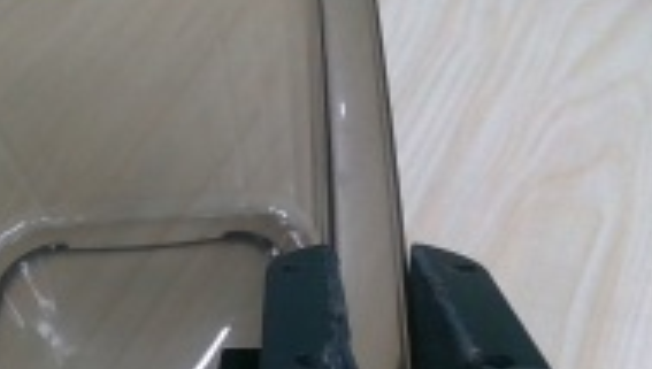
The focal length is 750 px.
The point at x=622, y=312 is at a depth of 9.3 in.
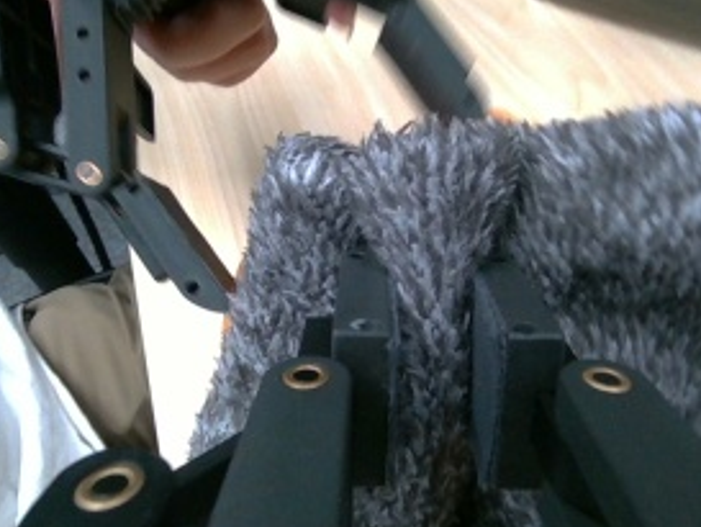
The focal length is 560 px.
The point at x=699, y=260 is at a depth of 3.2 in.
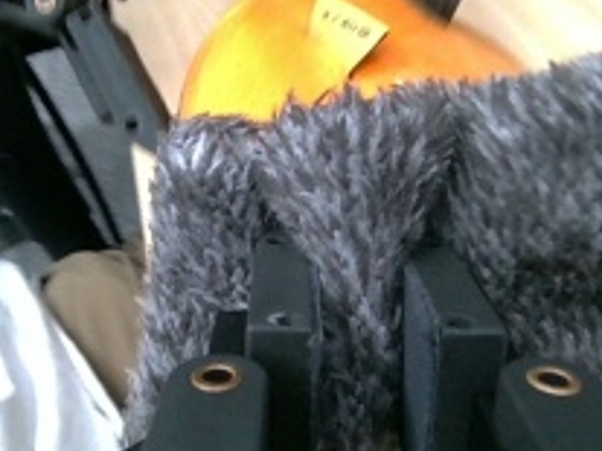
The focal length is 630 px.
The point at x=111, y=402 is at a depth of 13.1 in.
